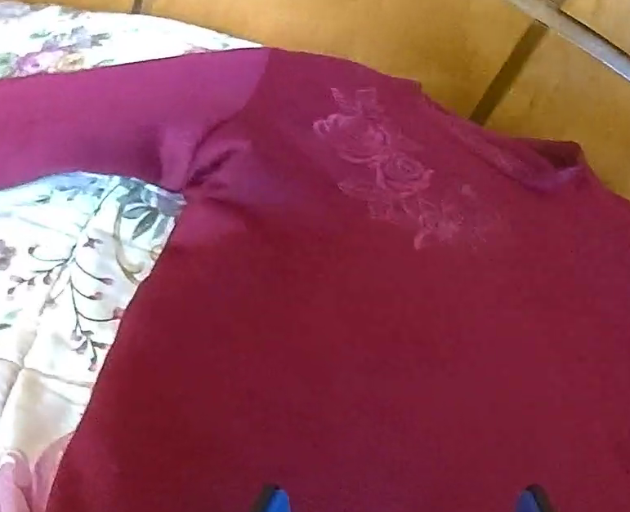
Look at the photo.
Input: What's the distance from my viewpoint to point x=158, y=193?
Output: approx. 0.237 m
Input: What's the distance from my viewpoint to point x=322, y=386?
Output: approx. 0.168 m
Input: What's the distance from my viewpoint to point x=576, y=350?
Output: approx. 0.227 m
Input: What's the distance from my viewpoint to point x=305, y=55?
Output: approx. 0.304 m
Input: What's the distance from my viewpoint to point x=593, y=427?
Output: approx. 0.192 m
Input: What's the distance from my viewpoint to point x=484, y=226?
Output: approx. 0.274 m
